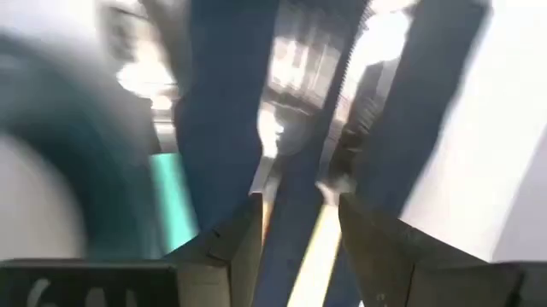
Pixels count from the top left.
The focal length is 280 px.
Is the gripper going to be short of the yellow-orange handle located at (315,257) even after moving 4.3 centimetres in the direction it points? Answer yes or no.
No.
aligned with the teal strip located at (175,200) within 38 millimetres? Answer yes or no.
No.
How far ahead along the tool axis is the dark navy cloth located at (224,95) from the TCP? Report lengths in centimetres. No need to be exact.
Around 4 centimetres.
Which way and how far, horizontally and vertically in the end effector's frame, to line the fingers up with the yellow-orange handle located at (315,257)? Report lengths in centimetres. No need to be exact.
Move 1 centimetre right and 4 centimetres down.
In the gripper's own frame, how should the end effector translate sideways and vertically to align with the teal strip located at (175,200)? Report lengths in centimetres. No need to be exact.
In the gripper's frame, pointing the fingers straight at the teal strip located at (175,200) calls for a shift of 7 centimetres left and 2 centimetres down.
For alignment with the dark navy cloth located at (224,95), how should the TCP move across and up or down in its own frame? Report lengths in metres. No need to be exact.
Move the gripper 0.03 metres left and 0.04 metres up.
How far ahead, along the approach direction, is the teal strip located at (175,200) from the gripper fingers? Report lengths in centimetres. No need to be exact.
Around 4 centimetres.
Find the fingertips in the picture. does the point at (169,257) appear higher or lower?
The point at (169,257) is lower in the picture.
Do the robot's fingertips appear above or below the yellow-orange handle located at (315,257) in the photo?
In the photo, the robot's fingertips are above the yellow-orange handle located at (315,257).
